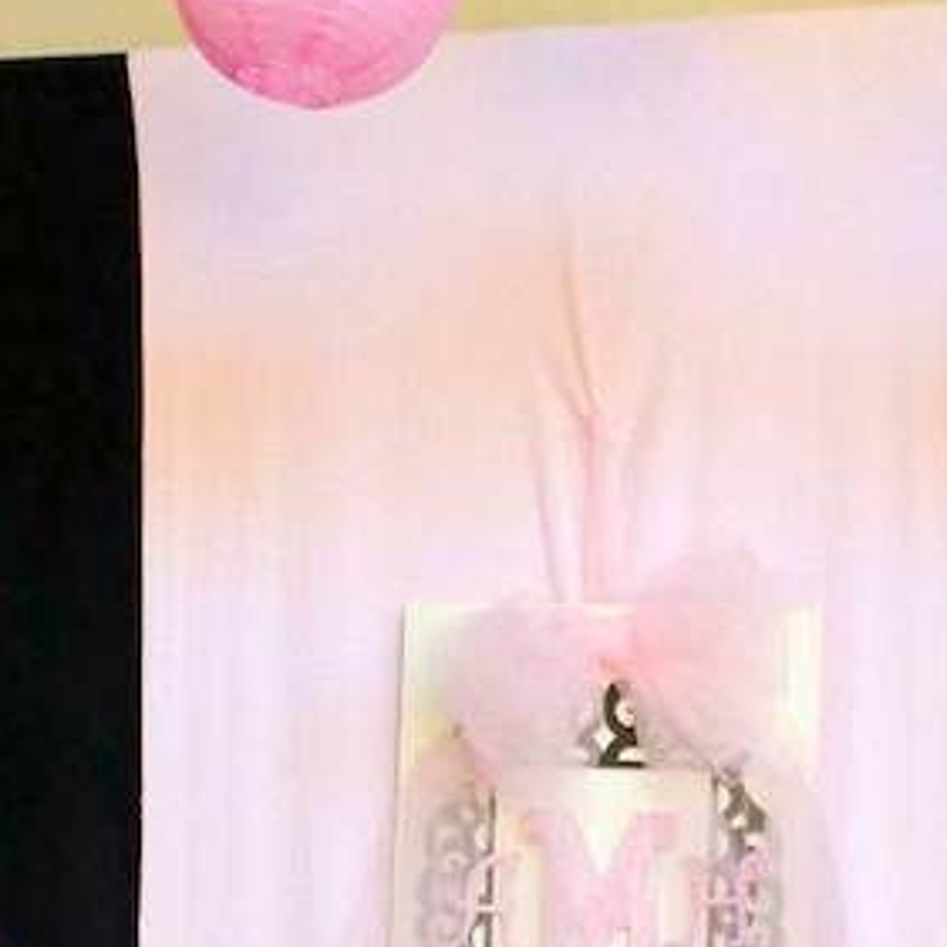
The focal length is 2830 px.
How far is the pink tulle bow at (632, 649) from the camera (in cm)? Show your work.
Edges: (440, 676), (793, 668)
Physical size ≈ 38.0 cm
Apparent size = √((793 - 440)² + (676 - 668)²) = 353 px
Distance = focal length · physical size / apparent size = 2830 · 38.0 / 353 = 304.6 cm
